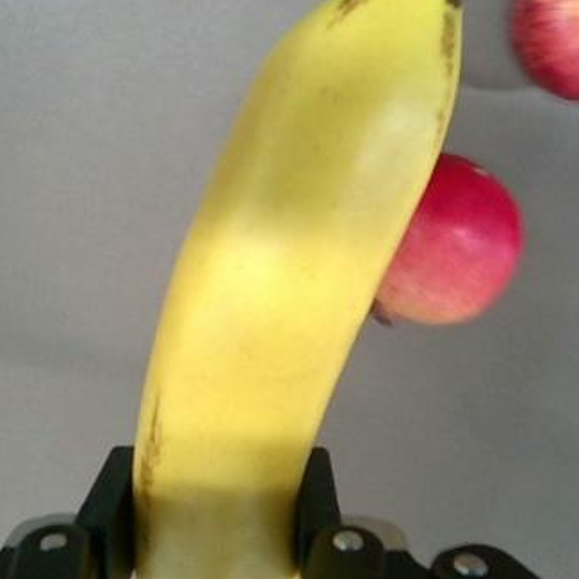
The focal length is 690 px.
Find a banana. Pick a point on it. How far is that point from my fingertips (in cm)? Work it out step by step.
Where the fingertips would meet: at (217, 509), depth ≈ 16.4 cm
Banana: at (323, 168), depth ≈ 11.3 cm
Forward = object depth - fingertip depth = 11.3 - 16.4 = -5.1 cm
Right of the fingertips ≈ 2.1 cm
Down from the fingertips ≈ -7.5 cm
Straight-line distance = sqrt(forward^2 + right^2 + down^2) = sqrt((-5.1)^2 + 2.1^2 + (-7.5)^2) = 9.3 cm
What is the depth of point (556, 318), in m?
0.375
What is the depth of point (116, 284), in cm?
38.4
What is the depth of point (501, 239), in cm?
30.2
